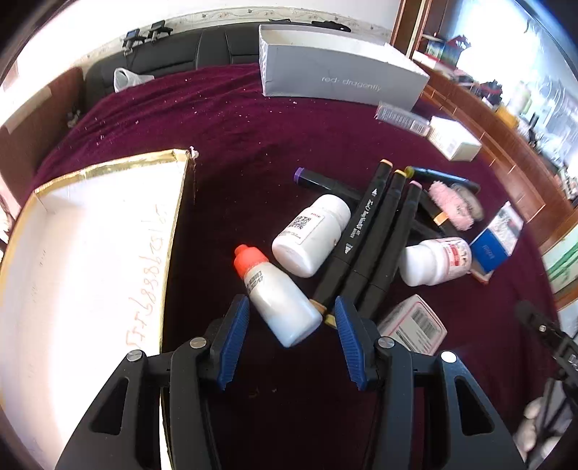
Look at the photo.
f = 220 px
**Which is nearer to the camera, would you say: the point at x=293, y=417 or the point at x=201, y=113?**
the point at x=293, y=417

**Need the camera-distance difference: the point at x=419, y=110 minus the point at x=289, y=320.**
251mm

**Which is nearer in depth, the point at x=346, y=429 or the point at x=374, y=137?**
the point at x=346, y=429

**the depth at the point at x=262, y=168?**
204mm

**Tell me the distance between the point at x=262, y=168 and the point at x=201, y=113.**
161mm

